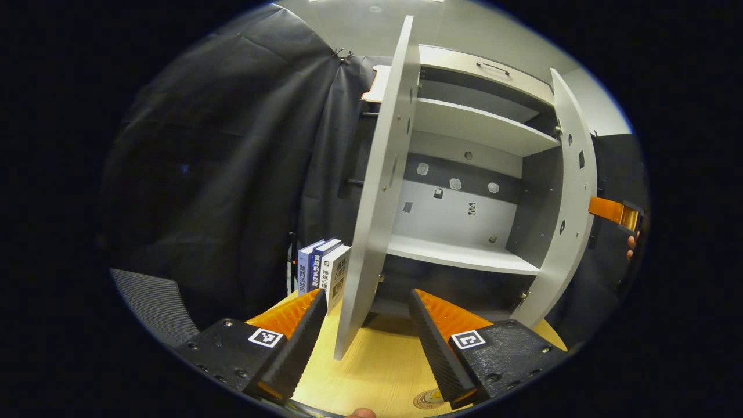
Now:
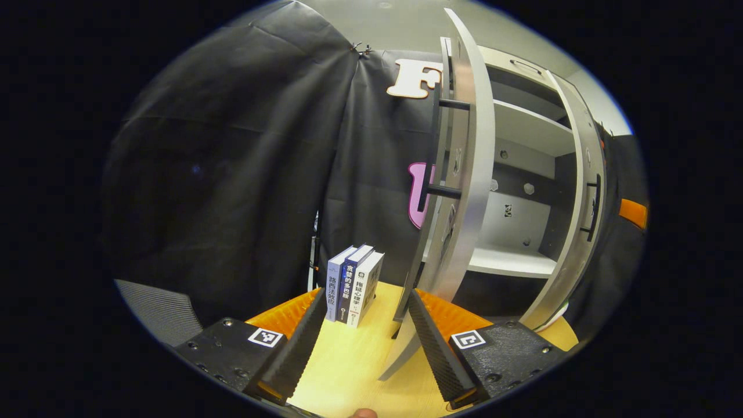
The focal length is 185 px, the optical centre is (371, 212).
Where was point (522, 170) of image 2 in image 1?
[486, 170]
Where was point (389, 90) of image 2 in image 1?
[363, 96]
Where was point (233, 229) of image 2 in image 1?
[219, 223]
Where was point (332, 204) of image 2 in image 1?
[308, 201]
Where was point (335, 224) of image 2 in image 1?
[310, 220]
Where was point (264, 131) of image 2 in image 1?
[247, 136]
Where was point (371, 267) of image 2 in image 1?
[336, 257]
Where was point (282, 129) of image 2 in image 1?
[263, 134]
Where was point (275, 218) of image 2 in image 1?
[255, 214]
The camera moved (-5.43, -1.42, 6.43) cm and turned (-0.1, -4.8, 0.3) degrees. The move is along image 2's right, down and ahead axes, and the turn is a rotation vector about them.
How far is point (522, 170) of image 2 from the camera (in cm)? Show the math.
Same point in image 1: (486, 170)
Lens distortion: too large to triangulate
Estimated depth ≈ 49.0 cm
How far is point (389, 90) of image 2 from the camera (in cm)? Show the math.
Same point in image 1: (363, 96)
Lens distortion: too large to triangulate
Estimated depth ≈ 65.3 cm
